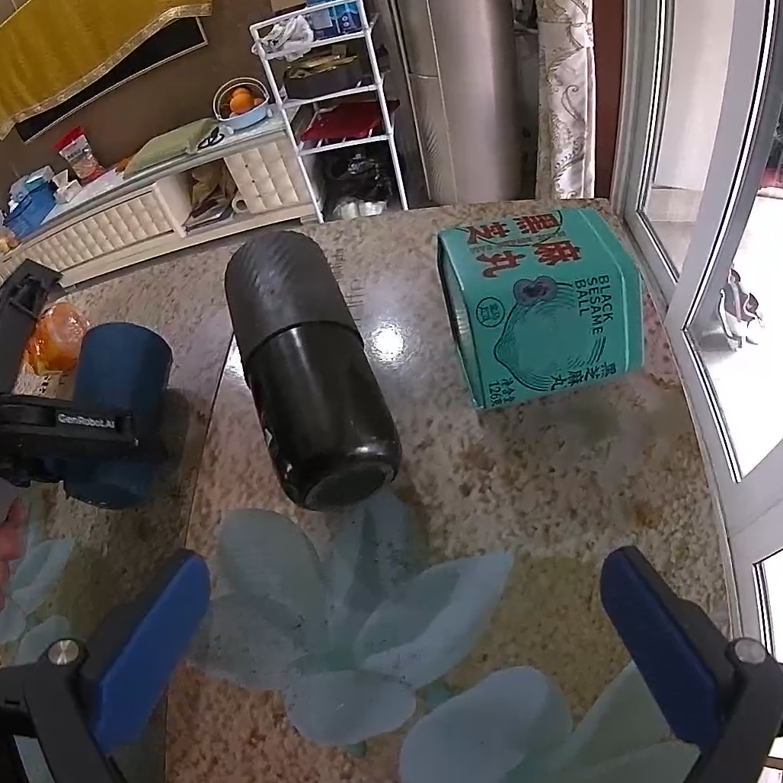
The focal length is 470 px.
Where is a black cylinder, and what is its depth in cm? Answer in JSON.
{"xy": [324, 416], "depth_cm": 22.3}
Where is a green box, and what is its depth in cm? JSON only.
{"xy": [544, 289], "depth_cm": 20.0}
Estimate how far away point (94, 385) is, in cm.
26.1
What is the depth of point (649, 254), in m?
1.31
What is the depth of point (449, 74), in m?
1.07
